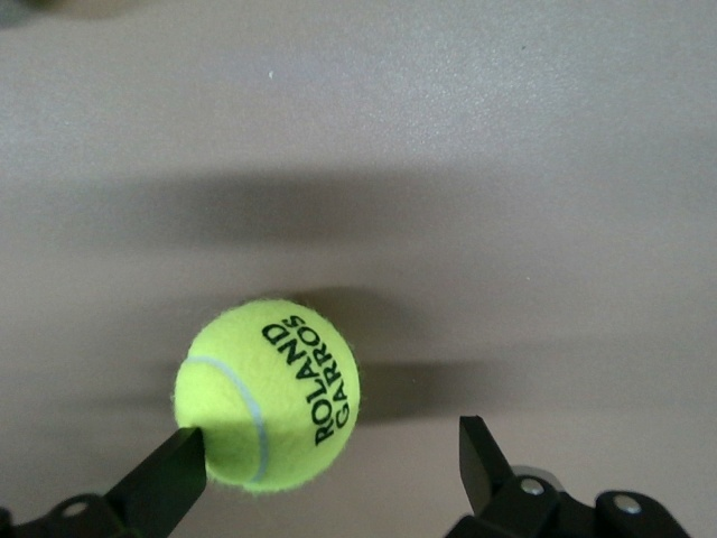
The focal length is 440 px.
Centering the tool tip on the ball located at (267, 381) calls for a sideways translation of 0.019 m left.
